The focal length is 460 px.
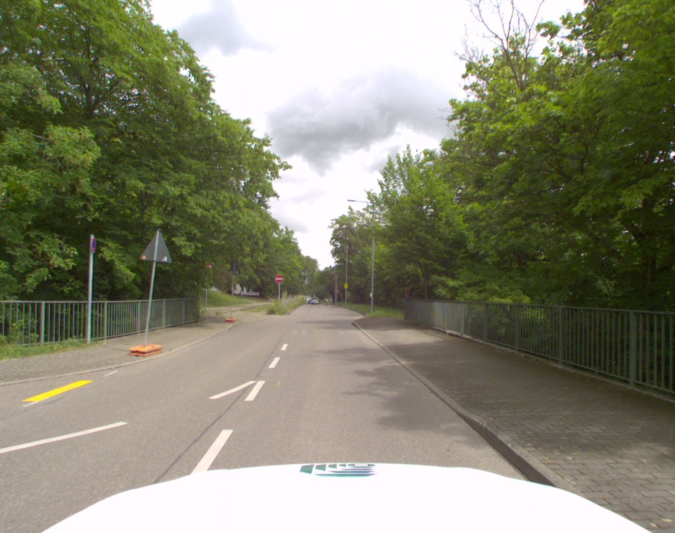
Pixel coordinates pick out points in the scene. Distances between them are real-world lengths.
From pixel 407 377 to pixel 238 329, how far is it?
1229 centimetres

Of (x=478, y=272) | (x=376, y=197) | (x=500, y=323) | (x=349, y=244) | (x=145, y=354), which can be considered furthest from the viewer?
(x=349, y=244)

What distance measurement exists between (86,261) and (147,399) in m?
10.1

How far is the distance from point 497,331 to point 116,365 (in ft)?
29.7

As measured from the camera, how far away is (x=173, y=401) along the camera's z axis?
640 cm

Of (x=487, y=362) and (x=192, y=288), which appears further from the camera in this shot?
(x=192, y=288)

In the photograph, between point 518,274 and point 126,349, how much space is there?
48.1ft

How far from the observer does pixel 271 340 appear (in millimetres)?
15166

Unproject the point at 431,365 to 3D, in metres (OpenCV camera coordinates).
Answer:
(1.92, 2.03, 9.47)

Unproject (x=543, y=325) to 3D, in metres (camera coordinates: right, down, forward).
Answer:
(4.22, 1.22, 9.48)

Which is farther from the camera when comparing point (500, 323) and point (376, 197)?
point (376, 197)

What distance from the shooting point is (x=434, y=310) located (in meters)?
18.2

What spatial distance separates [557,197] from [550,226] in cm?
73

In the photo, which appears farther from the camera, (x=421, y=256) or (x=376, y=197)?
(x=376, y=197)

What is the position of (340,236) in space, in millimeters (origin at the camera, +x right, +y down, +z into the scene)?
(250, -4126, 66281)

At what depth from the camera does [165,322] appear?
1718cm

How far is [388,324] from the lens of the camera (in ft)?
69.9

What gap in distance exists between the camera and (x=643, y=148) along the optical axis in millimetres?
6260

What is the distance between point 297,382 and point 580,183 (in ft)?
17.8

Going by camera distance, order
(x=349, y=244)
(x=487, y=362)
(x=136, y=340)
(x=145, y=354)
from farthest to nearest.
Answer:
1. (x=349, y=244)
2. (x=136, y=340)
3. (x=145, y=354)
4. (x=487, y=362)

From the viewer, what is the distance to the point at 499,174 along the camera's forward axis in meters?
8.43

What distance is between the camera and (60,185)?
38.3 ft

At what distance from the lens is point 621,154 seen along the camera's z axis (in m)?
6.35
